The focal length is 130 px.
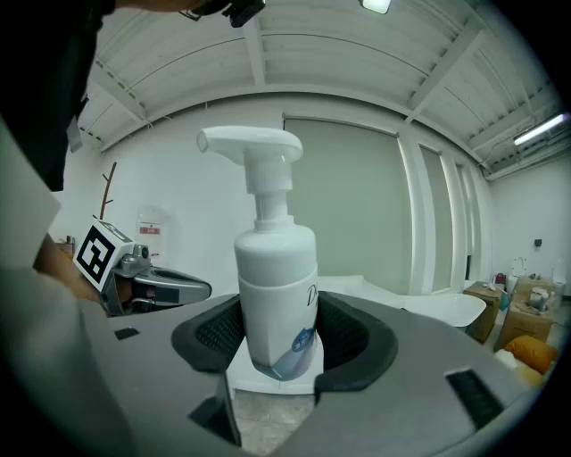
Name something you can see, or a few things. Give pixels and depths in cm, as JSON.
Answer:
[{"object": "pump bottle", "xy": [275, 294], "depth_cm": 6.2}]

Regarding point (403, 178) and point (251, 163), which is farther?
point (403, 178)

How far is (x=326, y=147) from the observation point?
1.307m

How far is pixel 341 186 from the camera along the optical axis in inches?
49.35

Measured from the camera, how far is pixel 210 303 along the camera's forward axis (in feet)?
0.231

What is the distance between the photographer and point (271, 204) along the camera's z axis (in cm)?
6.6

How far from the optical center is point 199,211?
1085 millimetres

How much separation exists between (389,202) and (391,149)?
2.495 ft

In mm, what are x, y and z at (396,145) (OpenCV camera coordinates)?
(1479, -1073, 1334)

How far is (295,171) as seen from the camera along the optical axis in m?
1.269

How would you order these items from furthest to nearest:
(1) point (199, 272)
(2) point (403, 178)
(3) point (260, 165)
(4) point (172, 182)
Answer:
1. (2) point (403, 178)
2. (4) point (172, 182)
3. (1) point (199, 272)
4. (3) point (260, 165)

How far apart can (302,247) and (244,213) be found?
1071 millimetres

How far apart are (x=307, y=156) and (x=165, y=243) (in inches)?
65.71

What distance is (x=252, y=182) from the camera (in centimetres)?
6.6

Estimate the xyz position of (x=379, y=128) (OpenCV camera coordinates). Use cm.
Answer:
(121.9, -127.5, 130.5)

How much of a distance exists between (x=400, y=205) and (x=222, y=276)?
75.93 inches

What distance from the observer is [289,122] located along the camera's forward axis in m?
1.346

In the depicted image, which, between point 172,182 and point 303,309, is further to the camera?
point 172,182
